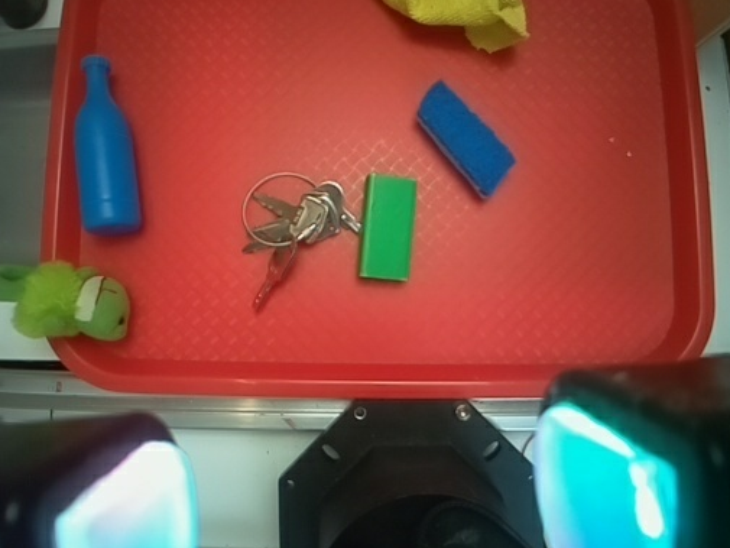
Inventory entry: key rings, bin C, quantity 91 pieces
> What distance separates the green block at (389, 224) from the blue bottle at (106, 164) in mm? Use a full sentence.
In the real scene, the green block at (389, 224) and the blue bottle at (106, 164) are separated by 177 millimetres, point to point.
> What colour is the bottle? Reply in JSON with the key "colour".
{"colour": "blue"}
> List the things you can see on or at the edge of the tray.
Bottle, keys, rectangular block, sponge, cloth, plush toy
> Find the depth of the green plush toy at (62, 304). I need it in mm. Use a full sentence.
From the viewpoint of this photo, the green plush toy at (62, 304) is 265 millimetres away.
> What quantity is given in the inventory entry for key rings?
91 pieces
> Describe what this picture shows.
A red tray seen from above holds several small items, including a bunch of keys and a plastic-looking bottle, with a plush toy at its left edge and parts of a gripper at the bottom.
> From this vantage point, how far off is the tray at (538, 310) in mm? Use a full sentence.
In this image, the depth of the tray at (538, 310) is roughly 306 millimetres.
